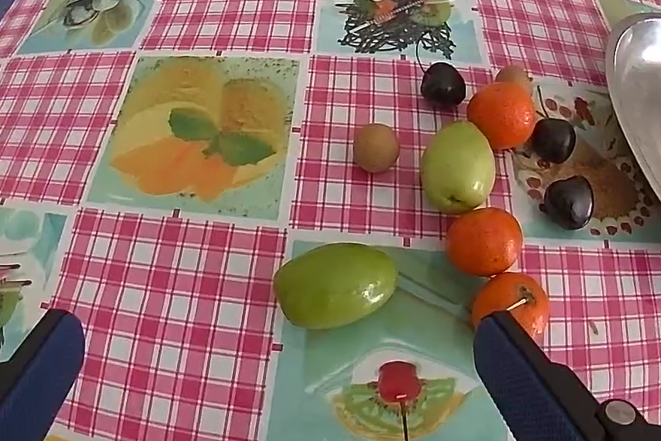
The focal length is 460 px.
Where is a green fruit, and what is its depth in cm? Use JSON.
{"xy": [339, 284], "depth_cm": 19.2}
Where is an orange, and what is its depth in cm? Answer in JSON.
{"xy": [485, 237], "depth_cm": 19.6}
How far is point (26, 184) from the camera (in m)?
0.268
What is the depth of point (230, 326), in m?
0.216
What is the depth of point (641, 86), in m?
0.264
